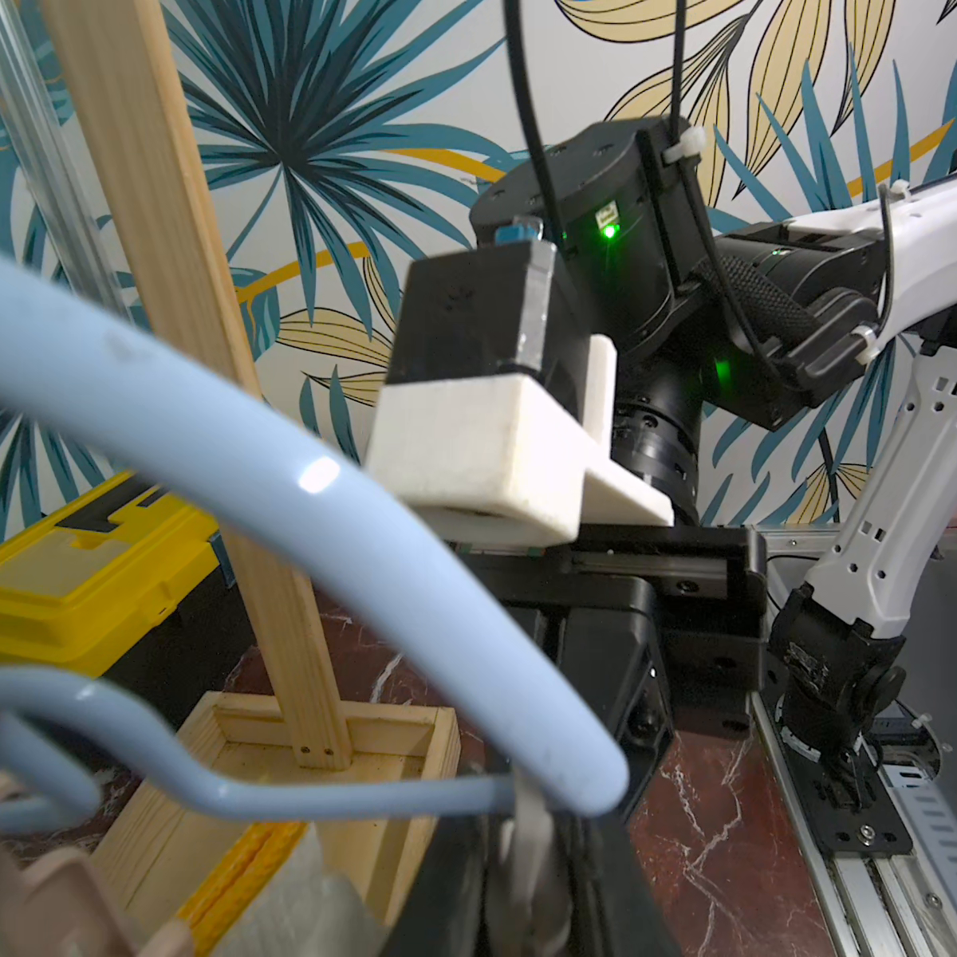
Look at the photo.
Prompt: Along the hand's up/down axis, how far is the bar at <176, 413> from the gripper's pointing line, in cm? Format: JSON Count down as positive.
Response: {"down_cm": -7.4}

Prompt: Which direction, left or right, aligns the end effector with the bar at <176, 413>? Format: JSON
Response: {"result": "left"}

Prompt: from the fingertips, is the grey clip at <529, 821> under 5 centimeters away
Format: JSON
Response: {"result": true}

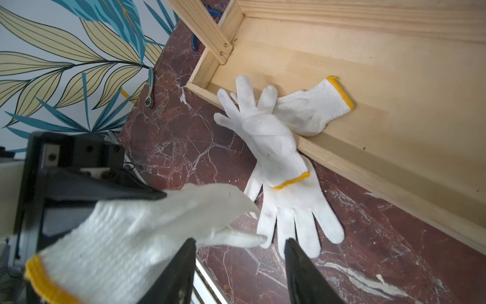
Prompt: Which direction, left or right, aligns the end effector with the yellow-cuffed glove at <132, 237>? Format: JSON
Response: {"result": "left"}

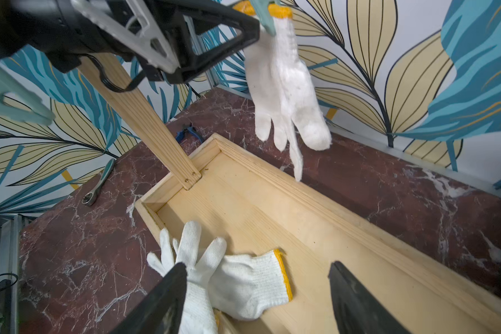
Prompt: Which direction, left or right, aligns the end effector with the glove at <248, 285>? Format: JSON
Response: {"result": "left"}

